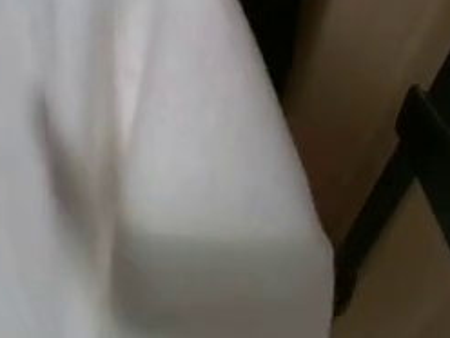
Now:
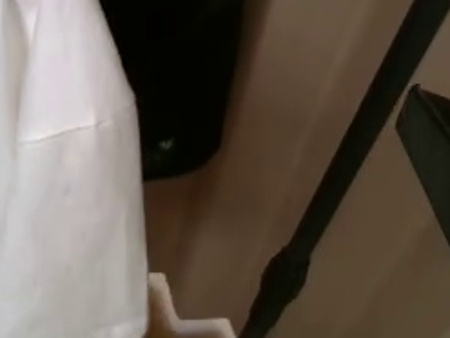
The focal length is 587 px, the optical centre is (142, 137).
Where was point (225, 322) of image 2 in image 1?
out of view
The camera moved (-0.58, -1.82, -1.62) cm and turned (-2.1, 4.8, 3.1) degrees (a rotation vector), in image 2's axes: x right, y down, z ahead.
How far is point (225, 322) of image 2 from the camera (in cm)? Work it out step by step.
Same point in image 1: out of view, so can't triangulate
Depth by eye ≈ 125.7 cm
